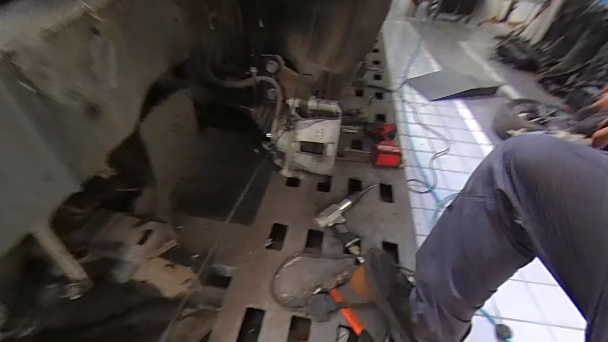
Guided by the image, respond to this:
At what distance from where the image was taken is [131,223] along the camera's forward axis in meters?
0.603

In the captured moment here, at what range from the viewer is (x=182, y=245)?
853mm

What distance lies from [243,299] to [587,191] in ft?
2.483

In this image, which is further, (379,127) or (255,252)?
(379,127)

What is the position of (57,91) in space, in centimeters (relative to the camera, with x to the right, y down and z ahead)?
(-25.7, -8.3, 29.3)

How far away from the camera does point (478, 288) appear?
543 millimetres

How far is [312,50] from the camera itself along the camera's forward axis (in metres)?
1.137

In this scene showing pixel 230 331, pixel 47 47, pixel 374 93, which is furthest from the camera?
pixel 374 93

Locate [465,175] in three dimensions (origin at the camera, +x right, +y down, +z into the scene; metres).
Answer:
(1.337, 0.036, 2.319)

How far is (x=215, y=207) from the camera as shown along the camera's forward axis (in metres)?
0.961

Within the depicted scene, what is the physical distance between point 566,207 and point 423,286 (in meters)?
0.300

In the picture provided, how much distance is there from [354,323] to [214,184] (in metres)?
0.571

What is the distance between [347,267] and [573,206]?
576 mm

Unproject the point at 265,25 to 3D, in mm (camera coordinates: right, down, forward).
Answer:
(-120, -454, 878)

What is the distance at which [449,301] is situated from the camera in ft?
1.933

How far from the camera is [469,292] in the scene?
548mm

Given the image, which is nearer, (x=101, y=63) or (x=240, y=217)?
(x=101, y=63)

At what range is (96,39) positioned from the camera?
1.074 ft

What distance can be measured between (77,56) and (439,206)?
2.052 metres

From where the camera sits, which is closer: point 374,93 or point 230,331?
point 230,331

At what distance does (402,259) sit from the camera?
88.9cm

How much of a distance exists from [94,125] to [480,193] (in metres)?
0.627

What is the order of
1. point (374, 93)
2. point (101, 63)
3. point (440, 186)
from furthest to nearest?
point (440, 186)
point (374, 93)
point (101, 63)
